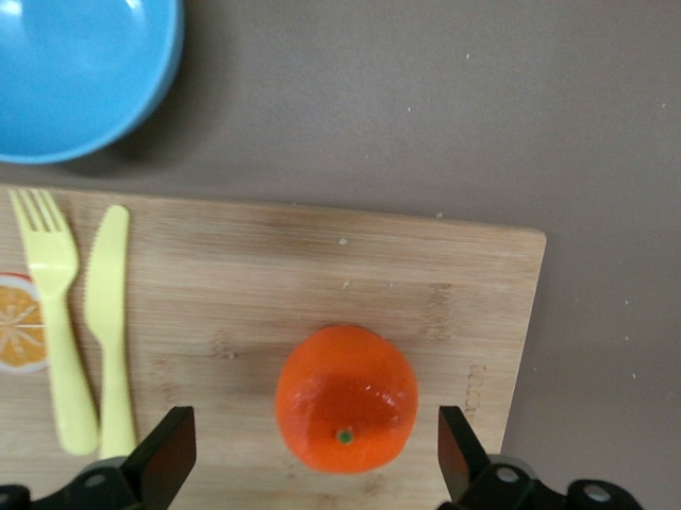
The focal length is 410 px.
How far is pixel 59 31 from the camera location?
19.7 centimetres

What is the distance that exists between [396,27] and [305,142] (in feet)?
0.250

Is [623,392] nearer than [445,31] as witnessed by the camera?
No

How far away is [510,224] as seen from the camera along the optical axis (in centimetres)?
24.3

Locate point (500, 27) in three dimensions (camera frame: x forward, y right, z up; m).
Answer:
(0.217, 0.083, 0.124)

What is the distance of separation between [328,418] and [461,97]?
0.593 ft

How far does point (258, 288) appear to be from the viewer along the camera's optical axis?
23.1cm

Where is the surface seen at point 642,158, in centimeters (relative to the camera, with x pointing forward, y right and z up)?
(23.8, 17.3, 5.9)

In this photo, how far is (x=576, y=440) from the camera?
28.2 centimetres

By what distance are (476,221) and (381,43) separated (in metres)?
0.112

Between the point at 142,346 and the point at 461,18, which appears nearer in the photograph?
the point at 461,18

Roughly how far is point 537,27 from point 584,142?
0.225 ft

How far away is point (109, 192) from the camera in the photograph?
0.217 meters

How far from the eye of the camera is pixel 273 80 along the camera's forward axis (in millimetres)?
218

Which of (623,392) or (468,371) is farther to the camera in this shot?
(623,392)

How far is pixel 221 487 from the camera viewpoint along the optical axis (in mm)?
262

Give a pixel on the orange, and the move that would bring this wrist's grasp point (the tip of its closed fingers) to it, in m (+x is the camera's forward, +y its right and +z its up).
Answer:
(347, 398), offset (0.026, 0.012, -0.002)

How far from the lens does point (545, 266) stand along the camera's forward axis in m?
0.251
